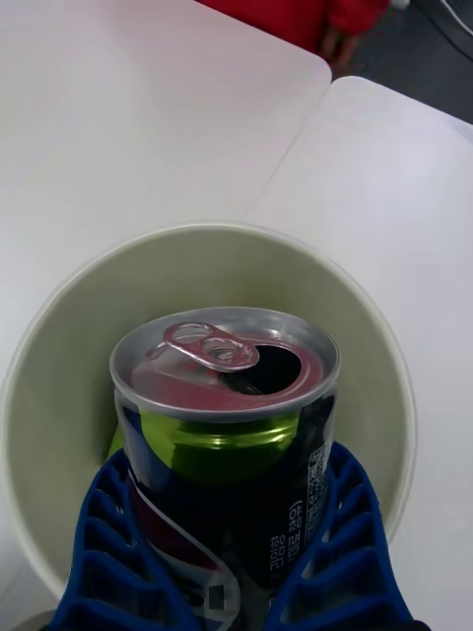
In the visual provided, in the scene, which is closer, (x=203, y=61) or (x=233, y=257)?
(x=233, y=257)

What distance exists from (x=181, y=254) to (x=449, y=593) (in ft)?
1.34

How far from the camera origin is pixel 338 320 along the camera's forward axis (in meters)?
0.23

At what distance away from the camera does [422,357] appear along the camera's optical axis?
0.43 meters

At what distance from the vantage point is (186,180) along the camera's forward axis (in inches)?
19.34

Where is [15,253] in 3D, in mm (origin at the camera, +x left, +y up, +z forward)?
(262, 76, 458)

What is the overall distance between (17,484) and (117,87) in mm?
528

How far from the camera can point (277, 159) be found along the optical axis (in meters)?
0.50

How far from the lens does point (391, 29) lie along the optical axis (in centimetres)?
167.7

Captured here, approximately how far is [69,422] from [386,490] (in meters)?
0.19

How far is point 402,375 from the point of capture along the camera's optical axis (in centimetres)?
19.6

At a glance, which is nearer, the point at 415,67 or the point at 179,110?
the point at 179,110

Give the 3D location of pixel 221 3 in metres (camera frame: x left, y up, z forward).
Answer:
(0.020, 0.463, 0.565)

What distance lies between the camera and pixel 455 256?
46.7 centimetres

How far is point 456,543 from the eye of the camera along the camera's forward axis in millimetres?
382

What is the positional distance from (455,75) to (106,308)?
6.459 feet

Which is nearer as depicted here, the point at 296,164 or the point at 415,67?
the point at 296,164
